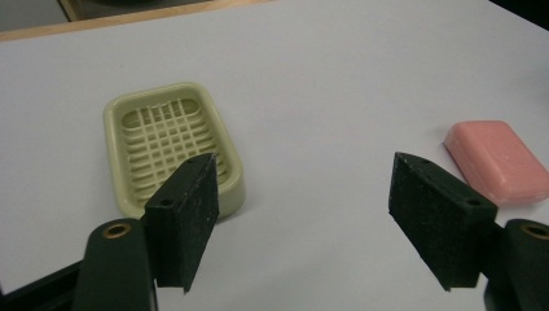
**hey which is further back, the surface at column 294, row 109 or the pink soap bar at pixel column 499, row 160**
surface at column 294, row 109

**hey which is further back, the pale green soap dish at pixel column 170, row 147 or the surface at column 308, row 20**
surface at column 308, row 20

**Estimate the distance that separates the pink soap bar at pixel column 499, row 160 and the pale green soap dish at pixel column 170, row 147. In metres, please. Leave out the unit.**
0.264

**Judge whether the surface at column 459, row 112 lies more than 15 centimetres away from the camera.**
yep

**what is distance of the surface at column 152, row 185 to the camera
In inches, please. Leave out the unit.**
7.9

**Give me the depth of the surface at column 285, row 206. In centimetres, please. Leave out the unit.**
21.8

